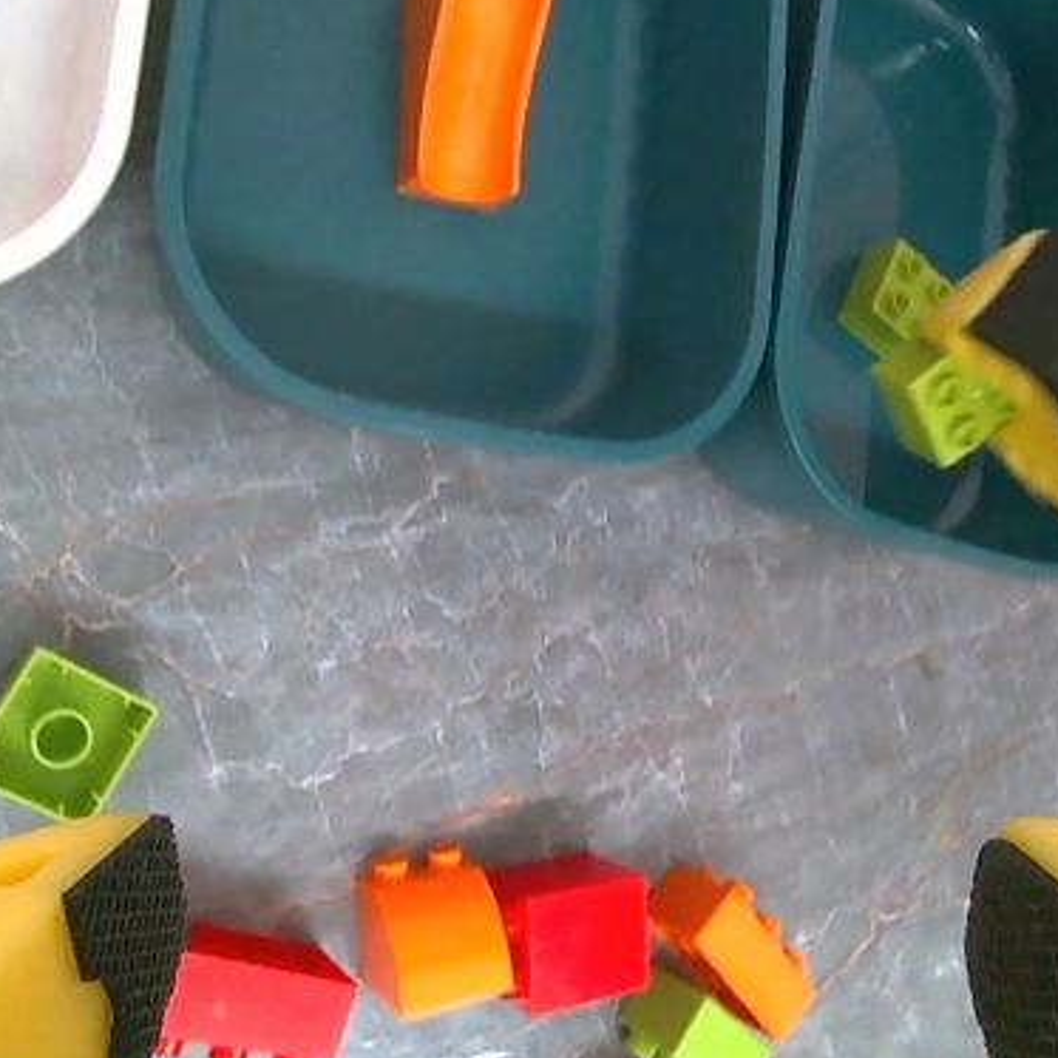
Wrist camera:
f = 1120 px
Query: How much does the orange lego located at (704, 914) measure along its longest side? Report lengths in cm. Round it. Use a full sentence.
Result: At its longest, the orange lego located at (704, 914) measures roughly 6 cm.
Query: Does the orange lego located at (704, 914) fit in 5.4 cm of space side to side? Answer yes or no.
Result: yes
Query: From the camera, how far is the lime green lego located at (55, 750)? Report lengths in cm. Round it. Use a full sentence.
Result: The image puts the lime green lego located at (55, 750) at a depth of 26 cm.
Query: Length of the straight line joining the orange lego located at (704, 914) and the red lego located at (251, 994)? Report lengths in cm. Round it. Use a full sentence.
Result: The 3D distance between the orange lego located at (704, 914) and the red lego located at (251, 994) comes to 13 cm.
